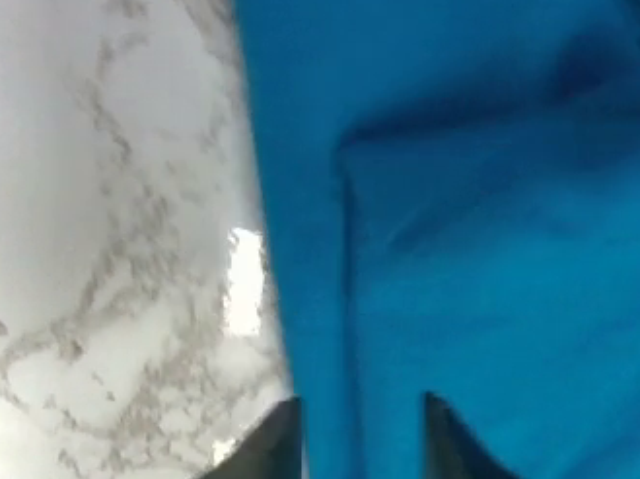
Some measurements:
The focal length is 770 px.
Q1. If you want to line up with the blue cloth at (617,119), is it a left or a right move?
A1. right

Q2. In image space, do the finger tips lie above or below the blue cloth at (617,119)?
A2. below

